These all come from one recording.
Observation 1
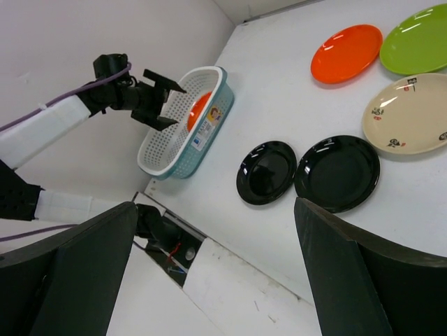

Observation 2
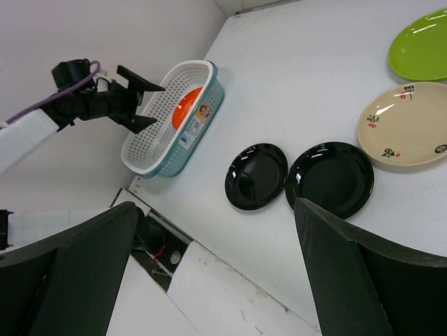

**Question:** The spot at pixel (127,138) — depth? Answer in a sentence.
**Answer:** It's 834 mm away.

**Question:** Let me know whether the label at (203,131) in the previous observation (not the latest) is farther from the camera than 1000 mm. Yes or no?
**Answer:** no

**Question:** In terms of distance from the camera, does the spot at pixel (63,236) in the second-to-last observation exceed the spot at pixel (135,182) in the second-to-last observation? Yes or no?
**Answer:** no

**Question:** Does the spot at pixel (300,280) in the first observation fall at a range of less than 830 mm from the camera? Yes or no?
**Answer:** yes

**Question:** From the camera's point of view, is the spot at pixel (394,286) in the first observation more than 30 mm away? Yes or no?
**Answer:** yes

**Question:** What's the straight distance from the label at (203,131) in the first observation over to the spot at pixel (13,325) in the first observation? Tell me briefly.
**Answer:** Close to 687 mm.

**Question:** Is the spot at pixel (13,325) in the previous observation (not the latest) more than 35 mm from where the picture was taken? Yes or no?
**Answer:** yes

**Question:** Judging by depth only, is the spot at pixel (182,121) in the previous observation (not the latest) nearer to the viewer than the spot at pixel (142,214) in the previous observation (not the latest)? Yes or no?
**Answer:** no

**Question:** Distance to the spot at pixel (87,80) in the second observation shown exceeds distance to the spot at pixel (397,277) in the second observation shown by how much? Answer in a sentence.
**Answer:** The spot at pixel (87,80) in the second observation shown is farther by 492 mm.

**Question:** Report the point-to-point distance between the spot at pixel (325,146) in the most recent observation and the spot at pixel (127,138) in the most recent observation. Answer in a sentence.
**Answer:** The distance is about 588 mm.

